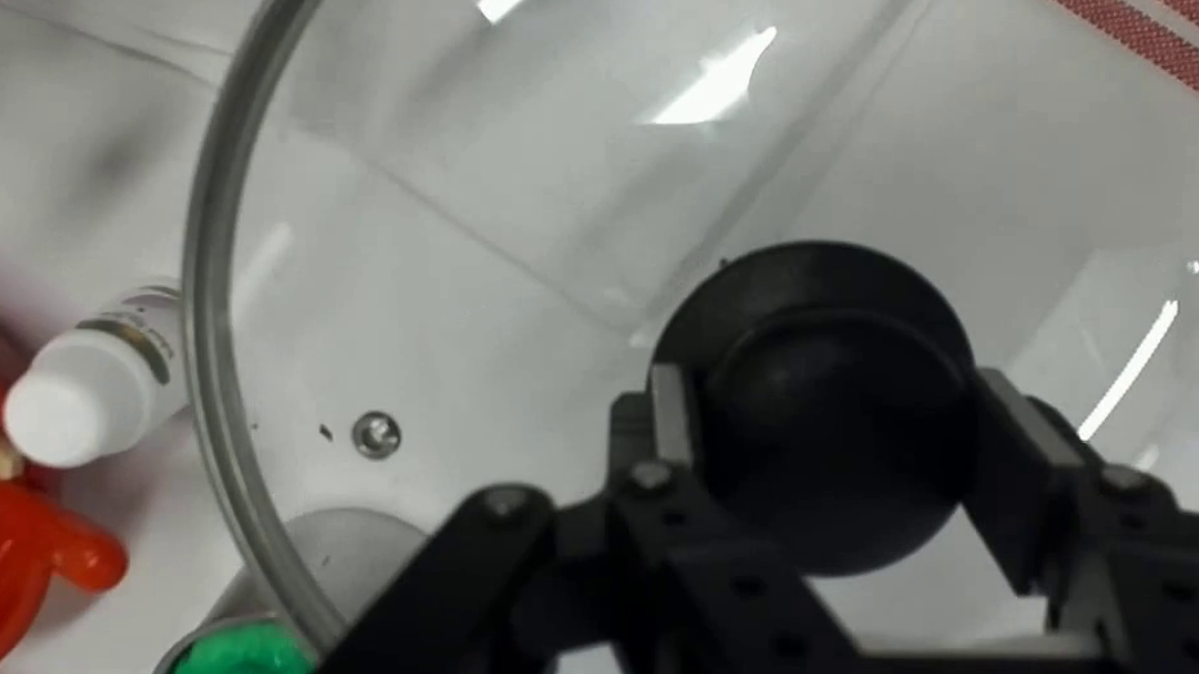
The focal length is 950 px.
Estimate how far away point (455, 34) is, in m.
0.290
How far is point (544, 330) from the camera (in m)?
0.320
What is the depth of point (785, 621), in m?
0.091
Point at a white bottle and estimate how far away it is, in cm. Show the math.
Location: (85, 396)
Edges: (72, 327), (140, 442)
Size in the image = sqrt((140 - 72)^2 + (442 - 327)^2) = 134 px
Physical size ≈ 3.9 cm
Depth = focal length * physical size / size in the image = 950 * 3.9 / 134 = 27.6 cm
